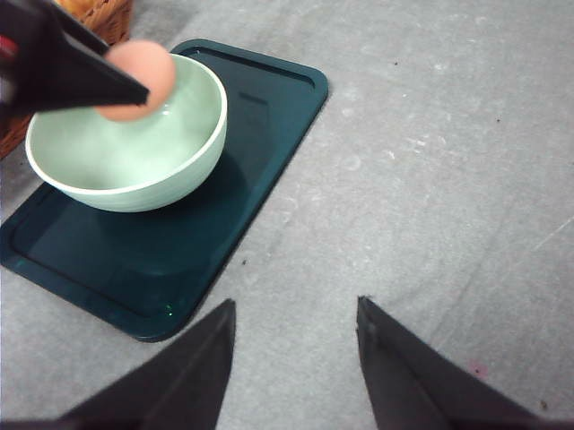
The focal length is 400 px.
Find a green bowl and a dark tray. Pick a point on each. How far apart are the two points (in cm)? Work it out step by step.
Green bowl: at (126, 152), depth ~ 32.2 cm
Dark tray: at (241, 187), depth ~ 31.0 cm
Difference across the image ~ 9.7 cm
Depth difference = 32.2 - 31.0 = 1.2 cm
Distance = sqrt(difference across the image**2 + depth difference**2) = sqrt(9.7**2 + 1.2**2) = 9.8 cm
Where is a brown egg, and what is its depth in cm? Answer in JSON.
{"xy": [139, 79], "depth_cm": 23.8}
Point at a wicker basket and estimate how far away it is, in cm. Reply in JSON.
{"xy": [100, 15], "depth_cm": 34.6}
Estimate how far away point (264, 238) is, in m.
0.291
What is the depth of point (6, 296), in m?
0.276
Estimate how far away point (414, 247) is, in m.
0.281
